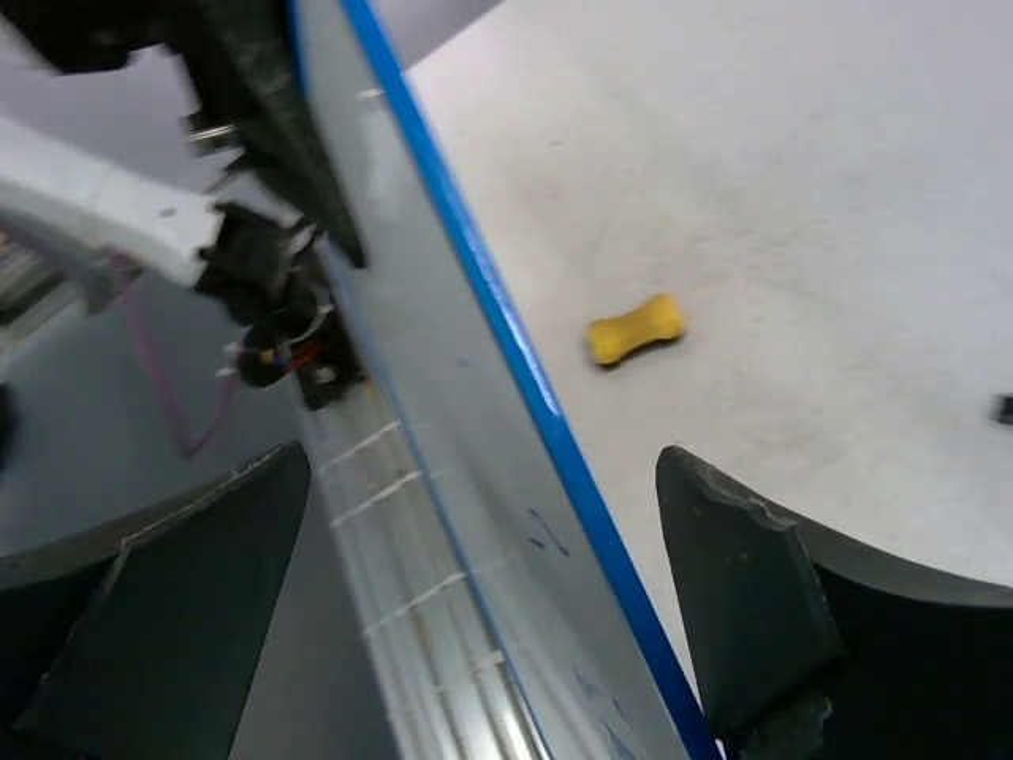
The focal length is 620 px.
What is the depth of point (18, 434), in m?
0.774
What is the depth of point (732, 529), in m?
0.100
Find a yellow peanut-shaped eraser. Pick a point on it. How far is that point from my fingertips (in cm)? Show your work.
Where the fingertips would meet: pixel (480, 458), depth: about 14.9 cm
Yellow peanut-shaped eraser: pixel (613, 336), depth: about 47.9 cm
Ahead = object depth - fingertip depth = 47.9 - 14.9 = 33.0 cm
Right of the fingertips: about 8.8 cm
Down from the fingertips: about -5.7 cm
Distance = sqrt(ahead^2 + right^2 + down^2) = sqrt(33.0^2 + 8.8^2 + (-5.7)^2) = 34.6 cm
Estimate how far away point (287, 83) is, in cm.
21.3
